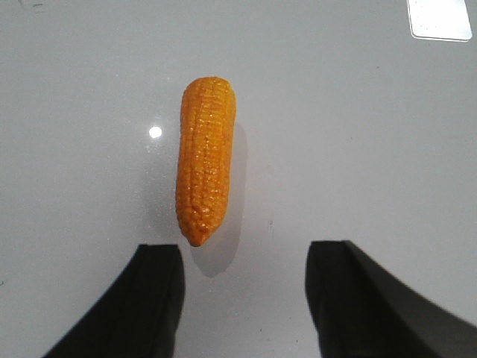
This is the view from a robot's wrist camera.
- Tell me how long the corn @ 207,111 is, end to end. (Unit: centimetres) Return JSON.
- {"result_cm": 13.1}
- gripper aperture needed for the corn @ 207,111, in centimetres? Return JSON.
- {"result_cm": 3.8}
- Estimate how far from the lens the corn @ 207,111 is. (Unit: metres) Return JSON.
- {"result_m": 0.278}
